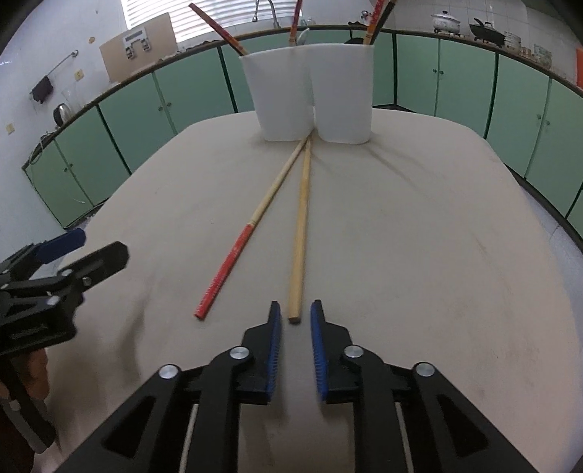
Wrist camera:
Quick one: depth of point [277, 193]?
Answer: 20.4 centimetres
Find the depth of point [247, 55].
Answer: 19.8 centimetres
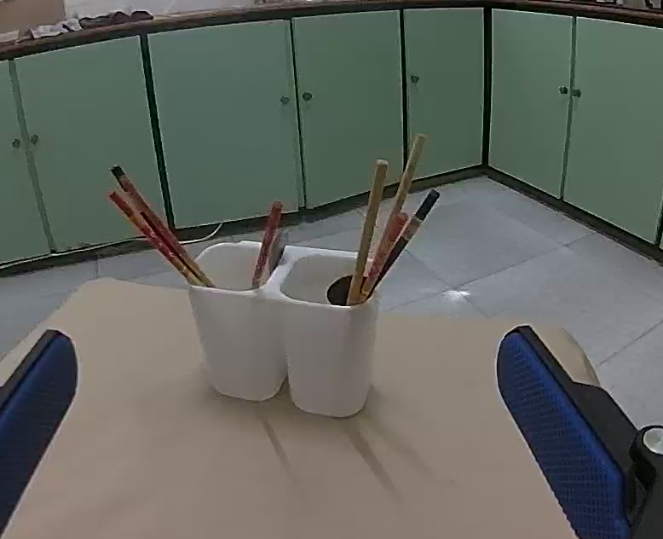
Quick one: depth of point [642, 87]?
Answer: 136.2 centimetres
Find the depth of point [493, 373].
Answer: 46.6 centimetres
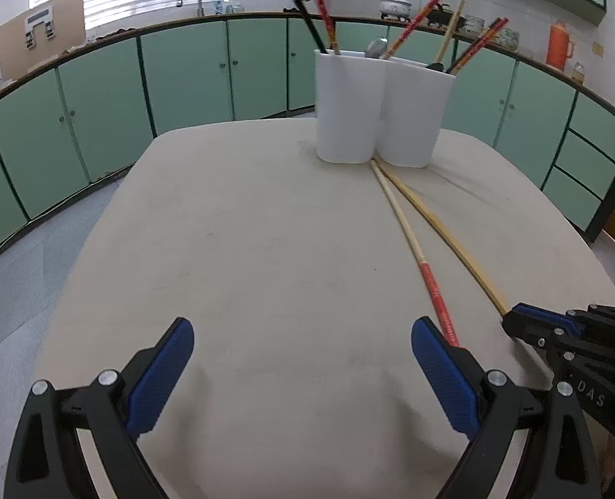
Quick one: depth of point [102, 330]?
Answer: 14.2 centimetres
Find the depth of point [382, 57].
Answer: 24.2 centimetres
